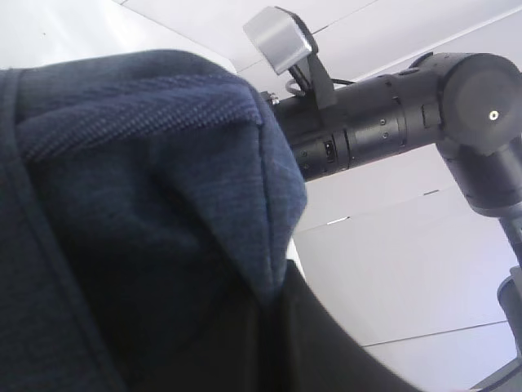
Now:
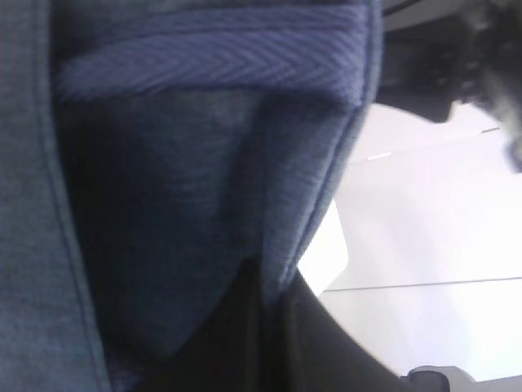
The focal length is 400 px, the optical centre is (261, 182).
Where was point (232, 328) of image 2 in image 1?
on the gripper
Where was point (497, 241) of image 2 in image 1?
[450, 294]
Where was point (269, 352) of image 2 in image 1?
on the gripper
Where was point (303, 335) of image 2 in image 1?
on the gripper
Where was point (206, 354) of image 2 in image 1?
on the gripper
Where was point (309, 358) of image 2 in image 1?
on the gripper
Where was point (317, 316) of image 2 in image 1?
on the gripper
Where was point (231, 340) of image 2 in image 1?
on the gripper
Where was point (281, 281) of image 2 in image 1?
on the gripper
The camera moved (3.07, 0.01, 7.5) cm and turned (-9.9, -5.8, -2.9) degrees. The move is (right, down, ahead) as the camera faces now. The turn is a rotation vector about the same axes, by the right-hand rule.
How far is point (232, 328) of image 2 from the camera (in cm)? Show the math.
Same point in image 1: it moves with the camera, so can't triangulate
Depth by eye ≈ 8.1 cm
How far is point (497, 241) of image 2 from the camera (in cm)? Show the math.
Same point in image 1: (450, 294)
Lens distortion: small
Corrected for the turn = (450, 294) rotated by (9.9, 5.8, 2.9) degrees = (490, 237)
Shift in x = 490 - 497 = -7 px, too small to triangulate
Depth by eye ≈ 77.1 cm
